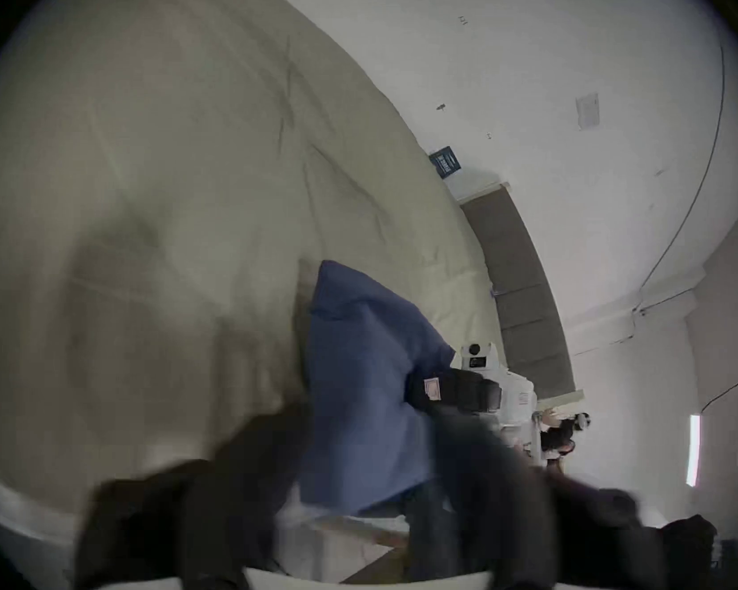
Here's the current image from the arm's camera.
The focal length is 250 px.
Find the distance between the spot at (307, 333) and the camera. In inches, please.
about 6.9 inches
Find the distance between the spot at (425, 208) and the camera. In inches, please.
about 22.9 inches
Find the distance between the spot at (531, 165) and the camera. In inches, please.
about 45.3 inches
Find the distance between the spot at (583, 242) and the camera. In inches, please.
about 69.0 inches
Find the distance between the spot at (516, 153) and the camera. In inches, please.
about 43.2 inches
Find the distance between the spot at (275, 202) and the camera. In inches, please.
about 7.2 inches
